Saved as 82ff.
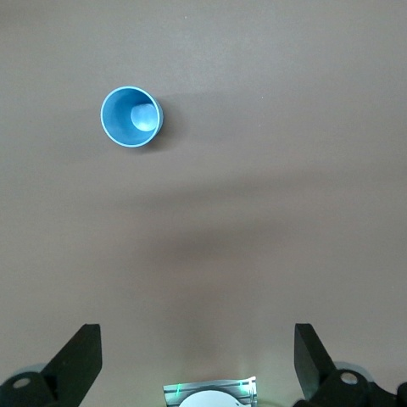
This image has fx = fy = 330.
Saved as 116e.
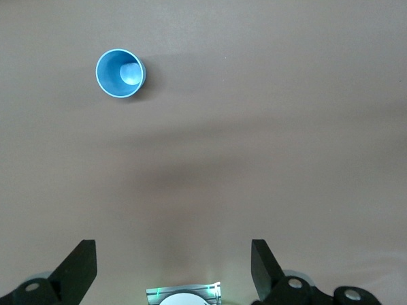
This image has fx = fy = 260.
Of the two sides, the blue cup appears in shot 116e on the left.
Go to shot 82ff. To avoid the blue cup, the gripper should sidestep right.
